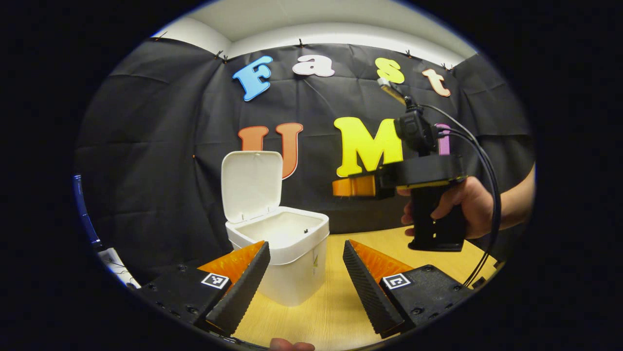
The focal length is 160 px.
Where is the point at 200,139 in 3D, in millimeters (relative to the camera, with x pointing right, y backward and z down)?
(-593, -652, -242)

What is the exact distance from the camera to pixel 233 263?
0.301ft

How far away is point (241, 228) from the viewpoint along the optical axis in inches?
11.58

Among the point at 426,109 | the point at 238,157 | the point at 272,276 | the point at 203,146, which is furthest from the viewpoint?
the point at 203,146

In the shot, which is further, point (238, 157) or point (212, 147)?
point (212, 147)

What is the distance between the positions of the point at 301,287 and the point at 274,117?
696 millimetres

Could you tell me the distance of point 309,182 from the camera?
2.154ft

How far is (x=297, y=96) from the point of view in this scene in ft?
1.983

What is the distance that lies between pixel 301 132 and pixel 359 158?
0.272 meters

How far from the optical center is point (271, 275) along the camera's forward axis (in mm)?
229

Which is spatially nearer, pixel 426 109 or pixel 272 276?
pixel 272 276

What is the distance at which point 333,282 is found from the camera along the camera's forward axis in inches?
14.85

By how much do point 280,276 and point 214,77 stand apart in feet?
3.573

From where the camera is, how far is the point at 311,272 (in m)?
0.291

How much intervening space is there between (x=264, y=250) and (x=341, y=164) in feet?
1.837

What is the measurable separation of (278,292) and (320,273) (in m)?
0.126

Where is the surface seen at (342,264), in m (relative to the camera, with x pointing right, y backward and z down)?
(0.110, -0.468, 0.345)

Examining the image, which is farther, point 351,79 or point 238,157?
point 351,79

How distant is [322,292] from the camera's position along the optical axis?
1.092 ft

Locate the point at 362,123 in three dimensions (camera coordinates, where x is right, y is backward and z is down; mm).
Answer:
(215, -601, -268)

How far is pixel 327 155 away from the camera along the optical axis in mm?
634

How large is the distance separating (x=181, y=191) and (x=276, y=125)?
57.8 cm

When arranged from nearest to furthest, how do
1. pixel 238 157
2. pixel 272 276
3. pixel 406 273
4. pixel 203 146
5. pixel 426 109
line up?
pixel 406 273 → pixel 272 276 → pixel 238 157 → pixel 426 109 → pixel 203 146
